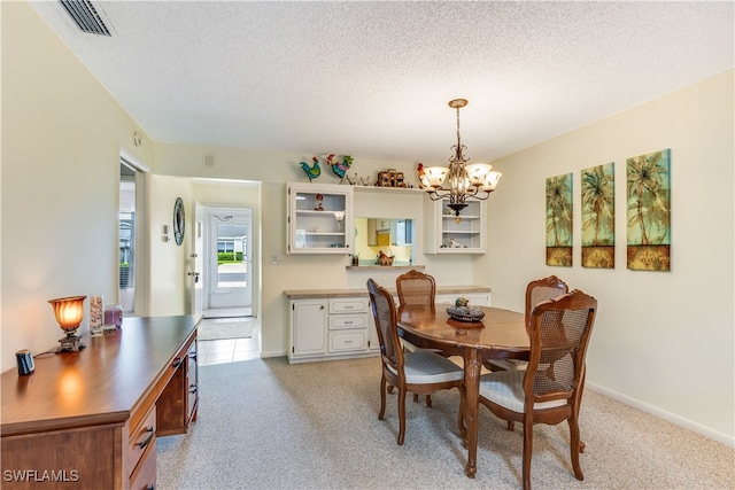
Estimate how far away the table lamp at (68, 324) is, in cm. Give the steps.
Edge pixels: (67, 296), (67, 352)
True size ≈ 28.1 cm
Size in the image = 352 − 296 = 56 px
Focal length ≈ 350 px
Depth = focal length × true size / size in the image = 350 × 28.1 / 56 = 175.6 cm
